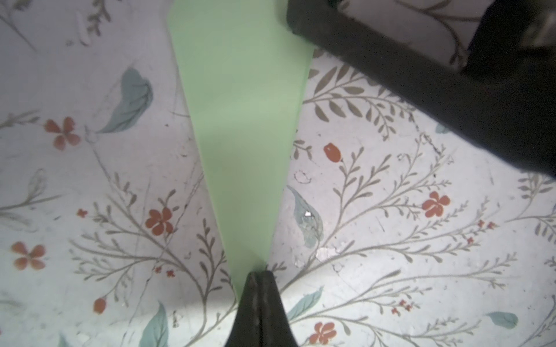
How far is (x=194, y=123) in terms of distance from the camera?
3.19 inches

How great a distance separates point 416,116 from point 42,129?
0.520ft

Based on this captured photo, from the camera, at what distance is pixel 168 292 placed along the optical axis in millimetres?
94

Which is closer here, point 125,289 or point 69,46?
point 69,46

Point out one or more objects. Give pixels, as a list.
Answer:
- paper plane (240, 126)

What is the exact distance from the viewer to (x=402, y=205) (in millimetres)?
98

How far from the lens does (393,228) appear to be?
0.100 meters

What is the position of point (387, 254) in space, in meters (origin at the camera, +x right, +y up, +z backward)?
(0.067, -0.041, -0.103)

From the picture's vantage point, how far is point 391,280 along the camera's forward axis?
0.106 metres

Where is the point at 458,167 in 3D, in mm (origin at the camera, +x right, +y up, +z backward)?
(99, 2, -97)

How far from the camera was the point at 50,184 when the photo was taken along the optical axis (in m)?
0.080

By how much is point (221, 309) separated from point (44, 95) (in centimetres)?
11.5

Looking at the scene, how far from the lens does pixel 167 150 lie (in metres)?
0.082

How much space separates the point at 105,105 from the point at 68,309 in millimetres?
92

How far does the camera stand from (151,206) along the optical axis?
86mm

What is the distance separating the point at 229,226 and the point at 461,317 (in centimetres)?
14.8

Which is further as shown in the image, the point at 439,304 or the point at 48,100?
the point at 439,304
